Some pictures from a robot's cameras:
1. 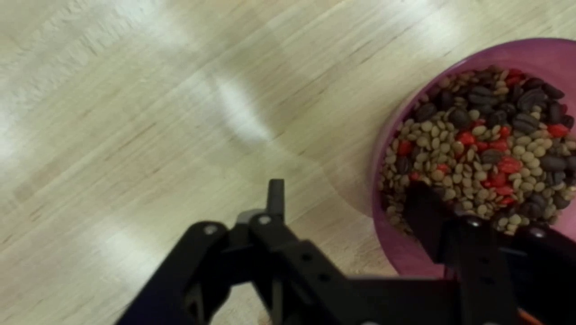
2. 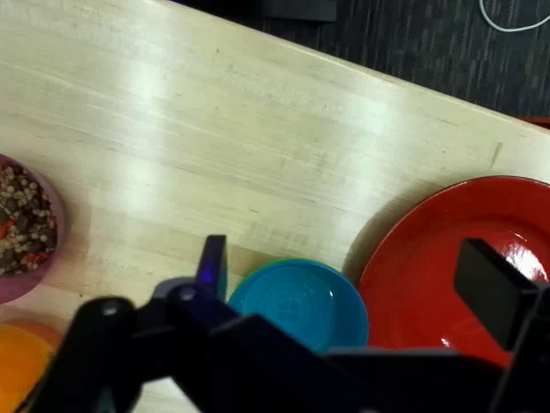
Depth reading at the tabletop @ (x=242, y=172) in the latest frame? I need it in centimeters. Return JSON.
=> {"value_cm": 37}
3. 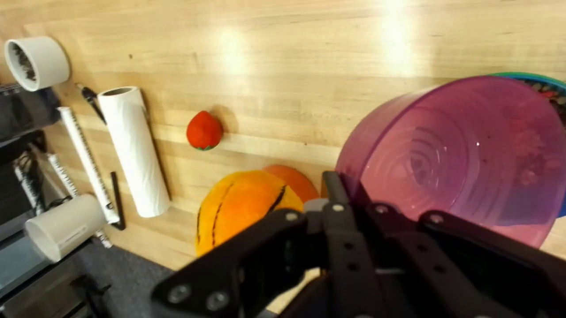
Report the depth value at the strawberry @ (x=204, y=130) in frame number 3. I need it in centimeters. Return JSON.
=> {"value_cm": 40}
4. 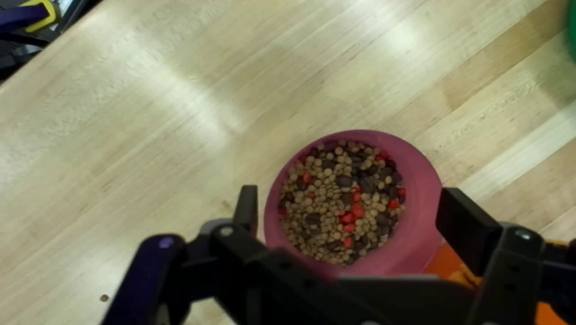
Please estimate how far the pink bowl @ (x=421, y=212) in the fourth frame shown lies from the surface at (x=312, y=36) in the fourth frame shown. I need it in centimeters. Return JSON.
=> {"value_cm": 15}
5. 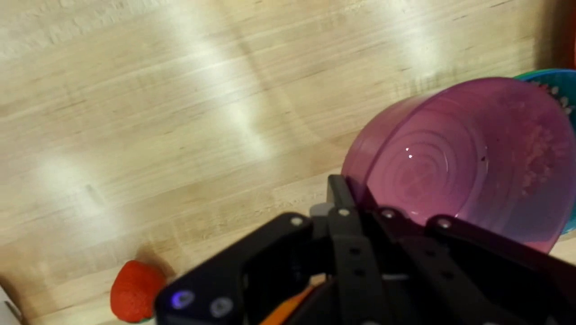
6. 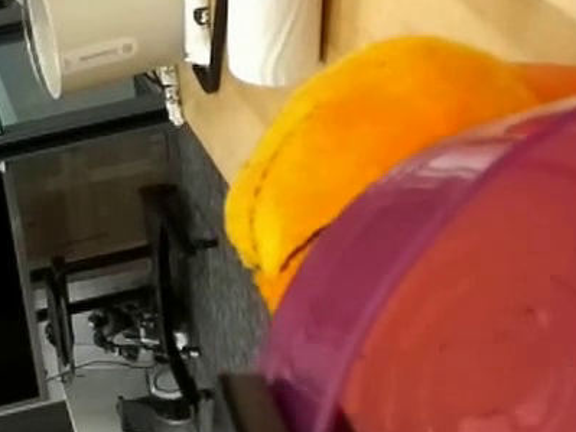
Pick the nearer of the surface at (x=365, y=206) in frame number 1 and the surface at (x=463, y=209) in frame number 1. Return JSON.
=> {"value": "surface at (x=463, y=209) in frame number 1"}
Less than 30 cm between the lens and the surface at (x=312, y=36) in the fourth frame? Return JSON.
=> {"value": true}
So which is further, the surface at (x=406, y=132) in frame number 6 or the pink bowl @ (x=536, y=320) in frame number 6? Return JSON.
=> {"value": "surface at (x=406, y=132) in frame number 6"}
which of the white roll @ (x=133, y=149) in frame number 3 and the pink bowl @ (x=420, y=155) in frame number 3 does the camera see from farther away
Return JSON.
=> {"value": "white roll"}
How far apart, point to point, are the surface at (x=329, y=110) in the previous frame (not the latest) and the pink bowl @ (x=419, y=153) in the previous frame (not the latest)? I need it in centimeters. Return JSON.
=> {"value_cm": 8}
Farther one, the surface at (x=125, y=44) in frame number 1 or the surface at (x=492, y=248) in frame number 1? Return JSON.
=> {"value": "surface at (x=125, y=44) in frame number 1"}
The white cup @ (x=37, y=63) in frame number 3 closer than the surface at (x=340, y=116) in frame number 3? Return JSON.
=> {"value": false}
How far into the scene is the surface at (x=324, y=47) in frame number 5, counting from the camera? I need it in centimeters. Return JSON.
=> {"value_cm": 24}
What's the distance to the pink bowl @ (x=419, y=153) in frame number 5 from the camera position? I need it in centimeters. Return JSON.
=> {"value_cm": 20}
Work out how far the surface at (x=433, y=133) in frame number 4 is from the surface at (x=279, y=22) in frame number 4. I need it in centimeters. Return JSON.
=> {"value_cm": 14}
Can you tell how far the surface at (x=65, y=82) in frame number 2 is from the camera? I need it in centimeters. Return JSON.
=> {"value_cm": 34}
